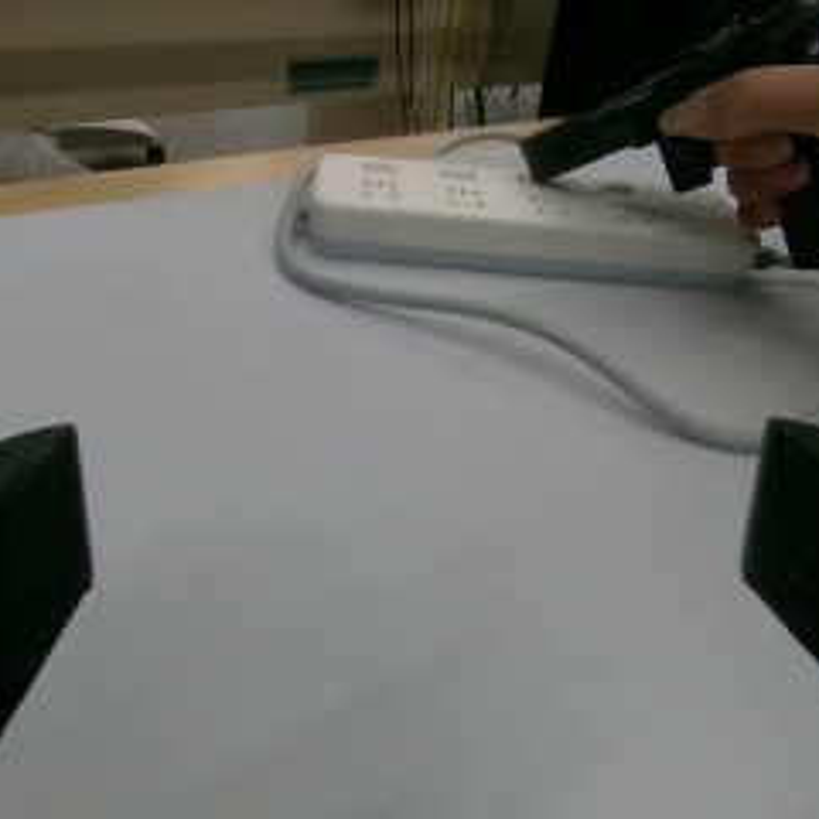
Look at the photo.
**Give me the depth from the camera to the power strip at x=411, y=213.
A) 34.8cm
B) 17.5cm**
A

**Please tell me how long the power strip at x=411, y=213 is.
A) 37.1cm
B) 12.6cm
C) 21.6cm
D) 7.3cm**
C

